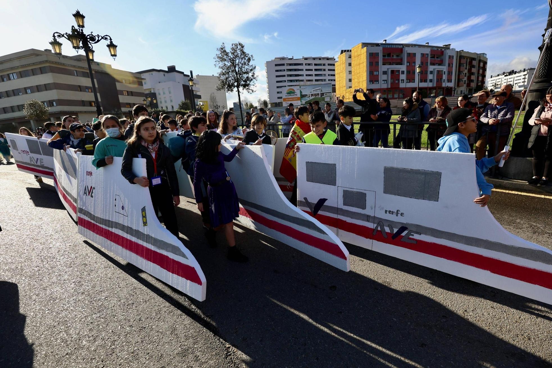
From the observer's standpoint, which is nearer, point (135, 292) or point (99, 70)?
point (135, 292)

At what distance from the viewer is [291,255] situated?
370cm

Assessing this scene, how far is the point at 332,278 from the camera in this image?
3.11 metres

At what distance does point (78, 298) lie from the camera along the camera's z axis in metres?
3.04

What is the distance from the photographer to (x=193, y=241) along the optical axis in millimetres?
4349

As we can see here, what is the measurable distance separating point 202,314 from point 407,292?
2.10m

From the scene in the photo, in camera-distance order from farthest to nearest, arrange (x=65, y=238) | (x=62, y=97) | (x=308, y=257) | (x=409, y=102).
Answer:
(x=62, y=97) → (x=409, y=102) → (x=65, y=238) → (x=308, y=257)

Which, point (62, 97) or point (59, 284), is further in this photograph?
point (62, 97)

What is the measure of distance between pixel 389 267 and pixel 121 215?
338 cm

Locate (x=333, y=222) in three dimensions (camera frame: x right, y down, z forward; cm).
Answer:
(80, 54, 373)

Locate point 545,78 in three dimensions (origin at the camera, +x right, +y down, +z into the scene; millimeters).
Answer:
(5098, -2000, 5123)

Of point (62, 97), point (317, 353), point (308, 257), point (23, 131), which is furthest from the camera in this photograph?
point (62, 97)

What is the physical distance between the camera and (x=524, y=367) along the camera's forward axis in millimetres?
1922

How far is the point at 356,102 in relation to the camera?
25.4ft

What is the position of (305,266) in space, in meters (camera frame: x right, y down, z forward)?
(0.37, 1.04, 3.40)

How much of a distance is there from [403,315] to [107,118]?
452 cm

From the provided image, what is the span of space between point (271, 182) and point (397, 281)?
1.88 m

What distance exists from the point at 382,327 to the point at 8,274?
469 centimetres

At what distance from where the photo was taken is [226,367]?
6.85ft

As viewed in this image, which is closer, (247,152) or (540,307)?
(540,307)

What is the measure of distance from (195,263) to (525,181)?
6.18 metres

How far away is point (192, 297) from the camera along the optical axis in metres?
2.72

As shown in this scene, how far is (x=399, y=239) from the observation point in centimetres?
314
